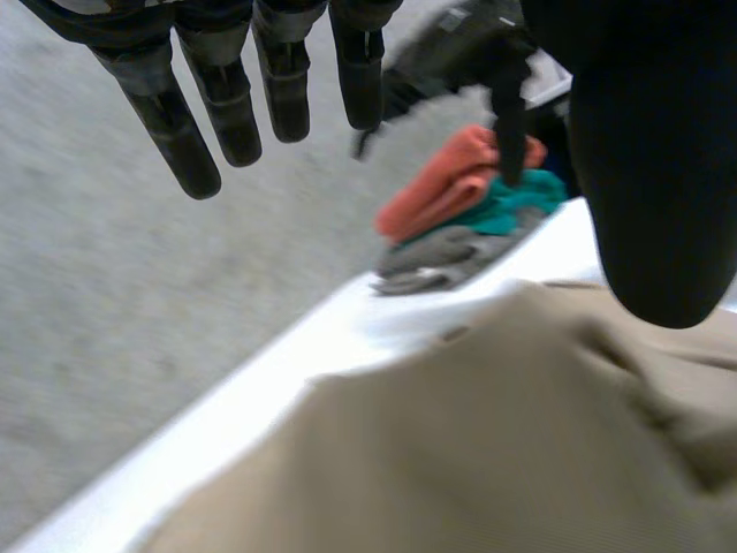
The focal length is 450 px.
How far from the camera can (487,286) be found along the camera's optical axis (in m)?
0.521

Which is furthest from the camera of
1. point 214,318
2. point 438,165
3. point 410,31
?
point 410,31

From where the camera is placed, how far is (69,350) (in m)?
0.602

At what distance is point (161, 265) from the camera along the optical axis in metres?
0.715

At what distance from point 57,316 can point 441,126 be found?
3.851ft

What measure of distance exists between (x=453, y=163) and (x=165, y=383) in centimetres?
52.4

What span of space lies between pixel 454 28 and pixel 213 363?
61.9 cm

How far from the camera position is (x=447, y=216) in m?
0.600

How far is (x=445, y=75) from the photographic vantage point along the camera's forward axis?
1.004 ft

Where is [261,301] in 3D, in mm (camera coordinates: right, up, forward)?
(-198, -38, 831)

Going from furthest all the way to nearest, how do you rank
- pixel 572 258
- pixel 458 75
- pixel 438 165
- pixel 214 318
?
1. pixel 214 318
2. pixel 438 165
3. pixel 572 258
4. pixel 458 75

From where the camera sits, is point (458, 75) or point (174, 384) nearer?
point (458, 75)

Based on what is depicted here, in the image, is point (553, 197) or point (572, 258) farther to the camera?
point (553, 197)

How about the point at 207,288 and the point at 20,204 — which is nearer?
the point at 20,204

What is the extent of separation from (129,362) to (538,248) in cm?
58.6

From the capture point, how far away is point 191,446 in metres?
0.527

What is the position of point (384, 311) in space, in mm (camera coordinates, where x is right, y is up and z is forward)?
(20, -44, 635)

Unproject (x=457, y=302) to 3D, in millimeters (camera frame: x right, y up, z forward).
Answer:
(101, -25, 520)

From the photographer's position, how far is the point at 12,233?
585 millimetres

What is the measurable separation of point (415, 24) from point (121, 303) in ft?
4.139

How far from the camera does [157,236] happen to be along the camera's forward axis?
28.30 inches

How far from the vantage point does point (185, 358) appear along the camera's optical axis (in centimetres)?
70.9

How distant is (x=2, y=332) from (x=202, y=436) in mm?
283
